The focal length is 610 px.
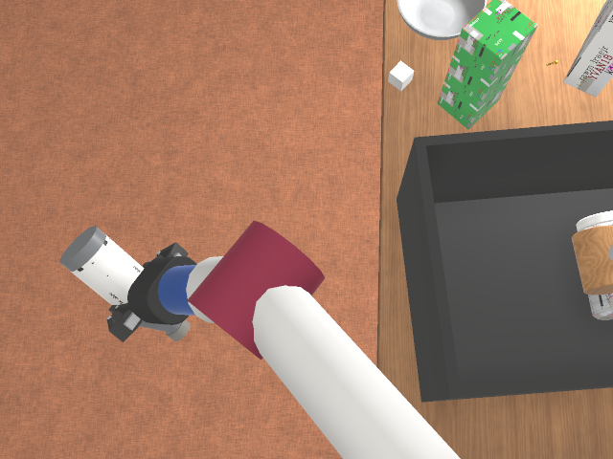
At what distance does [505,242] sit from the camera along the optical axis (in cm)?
91.0

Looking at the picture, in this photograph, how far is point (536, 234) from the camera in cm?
91.1

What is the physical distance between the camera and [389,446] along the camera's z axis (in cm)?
43.4

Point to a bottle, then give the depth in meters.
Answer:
[109,273], 0.711 meters

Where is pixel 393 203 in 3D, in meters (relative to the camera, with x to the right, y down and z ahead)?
(0.132, -0.040, 0.938)

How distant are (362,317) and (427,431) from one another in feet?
4.139

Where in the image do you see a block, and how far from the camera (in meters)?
(400, 76), 0.969 meters

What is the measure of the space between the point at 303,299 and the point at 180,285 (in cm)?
15.6

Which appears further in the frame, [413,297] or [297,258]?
[413,297]

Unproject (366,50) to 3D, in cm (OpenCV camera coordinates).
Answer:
(18.9, -56.8, 194.5)

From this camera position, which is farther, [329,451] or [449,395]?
[329,451]

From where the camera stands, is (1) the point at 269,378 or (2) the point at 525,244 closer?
(2) the point at 525,244

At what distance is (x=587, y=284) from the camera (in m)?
0.776

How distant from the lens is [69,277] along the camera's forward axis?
1771mm

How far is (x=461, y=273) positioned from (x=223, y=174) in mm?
1081

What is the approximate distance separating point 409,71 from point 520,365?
47.5cm

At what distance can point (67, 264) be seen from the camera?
27.54 inches

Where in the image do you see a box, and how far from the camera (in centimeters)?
[485,61], 80.5 centimeters

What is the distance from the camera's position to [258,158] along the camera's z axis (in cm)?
185.4

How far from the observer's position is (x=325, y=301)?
171.9 cm
